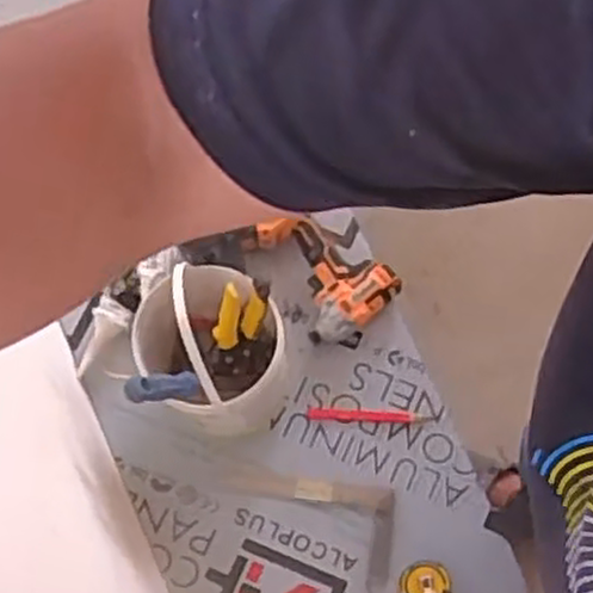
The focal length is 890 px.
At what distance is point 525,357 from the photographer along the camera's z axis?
139.4 centimetres

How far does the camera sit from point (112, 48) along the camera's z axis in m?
0.293

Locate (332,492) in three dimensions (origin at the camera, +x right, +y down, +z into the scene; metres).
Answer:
(0.047, 0.257, 1.139)

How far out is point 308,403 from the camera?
1.197 meters

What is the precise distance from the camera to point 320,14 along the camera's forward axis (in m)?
0.263

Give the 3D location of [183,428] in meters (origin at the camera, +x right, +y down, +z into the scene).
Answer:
(-0.150, 0.178, 1.184)

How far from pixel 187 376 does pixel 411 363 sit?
0.343 metres

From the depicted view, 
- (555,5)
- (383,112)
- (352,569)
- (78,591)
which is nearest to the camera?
(555,5)

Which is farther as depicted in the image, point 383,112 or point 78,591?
point 78,591

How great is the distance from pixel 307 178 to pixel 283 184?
0.44 inches

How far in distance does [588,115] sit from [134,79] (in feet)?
0.462

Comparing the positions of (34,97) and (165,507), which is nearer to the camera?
(34,97)

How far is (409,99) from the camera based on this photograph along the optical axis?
0.883 ft

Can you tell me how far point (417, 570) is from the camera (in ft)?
3.583

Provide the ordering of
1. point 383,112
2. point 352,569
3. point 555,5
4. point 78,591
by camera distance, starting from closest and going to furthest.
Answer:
point 555,5 < point 383,112 < point 78,591 < point 352,569

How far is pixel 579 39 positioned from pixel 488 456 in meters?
1.227

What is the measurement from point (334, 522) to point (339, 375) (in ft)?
0.656

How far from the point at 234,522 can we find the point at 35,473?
0.325m

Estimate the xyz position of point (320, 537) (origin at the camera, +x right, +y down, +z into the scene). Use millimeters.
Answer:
(31, 315, 1131)

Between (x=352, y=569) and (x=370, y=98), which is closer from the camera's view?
(x=370, y=98)

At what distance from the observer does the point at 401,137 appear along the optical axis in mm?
278

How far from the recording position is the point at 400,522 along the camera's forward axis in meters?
1.129

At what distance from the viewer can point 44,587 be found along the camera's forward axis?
843 millimetres
